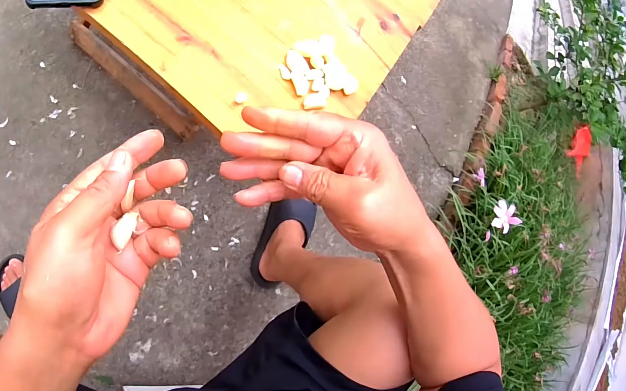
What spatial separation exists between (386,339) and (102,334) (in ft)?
0.97

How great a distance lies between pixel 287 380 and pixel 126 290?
0.985ft

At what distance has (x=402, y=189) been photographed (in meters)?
0.25

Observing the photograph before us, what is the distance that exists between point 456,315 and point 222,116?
10.88 inches

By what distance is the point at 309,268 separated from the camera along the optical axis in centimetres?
61.6

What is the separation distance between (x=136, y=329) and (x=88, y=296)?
2.037 ft

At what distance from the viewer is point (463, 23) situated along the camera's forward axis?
1.49 m

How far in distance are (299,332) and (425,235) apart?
271mm

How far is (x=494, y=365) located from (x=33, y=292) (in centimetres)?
42.2

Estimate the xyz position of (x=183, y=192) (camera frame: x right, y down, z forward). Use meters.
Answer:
(-0.287, -0.007, 0.757)

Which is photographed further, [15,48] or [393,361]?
[15,48]

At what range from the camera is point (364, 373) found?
1.237 ft

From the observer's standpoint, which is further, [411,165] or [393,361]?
[411,165]

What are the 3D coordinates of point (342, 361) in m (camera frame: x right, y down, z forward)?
(0.044, 0.191, 0.389)

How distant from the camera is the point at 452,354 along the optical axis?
0.31 meters

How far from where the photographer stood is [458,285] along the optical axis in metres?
0.30

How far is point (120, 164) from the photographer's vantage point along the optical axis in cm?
19.6

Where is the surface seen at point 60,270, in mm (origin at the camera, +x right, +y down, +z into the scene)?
(-128, 40, 148)

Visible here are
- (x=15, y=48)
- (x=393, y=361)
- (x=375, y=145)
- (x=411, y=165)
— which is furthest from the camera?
(x=411, y=165)

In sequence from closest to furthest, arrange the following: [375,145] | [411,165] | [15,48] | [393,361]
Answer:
[375,145]
[393,361]
[15,48]
[411,165]

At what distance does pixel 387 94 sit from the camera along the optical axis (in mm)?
1090

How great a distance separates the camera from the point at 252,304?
823 millimetres
